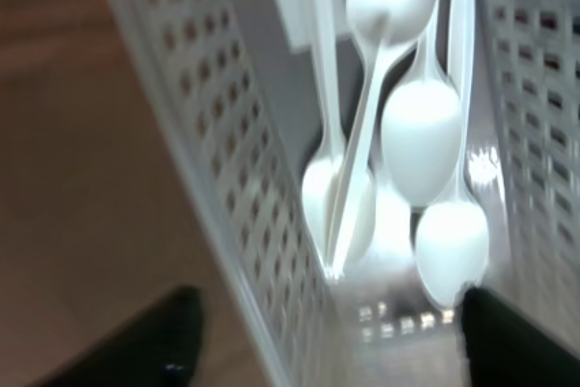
**Along the approach direction, how far is the adjacent spoon at (x=326, y=165) past the fingertips (mm)? No need to be exact. Just the number.**
119

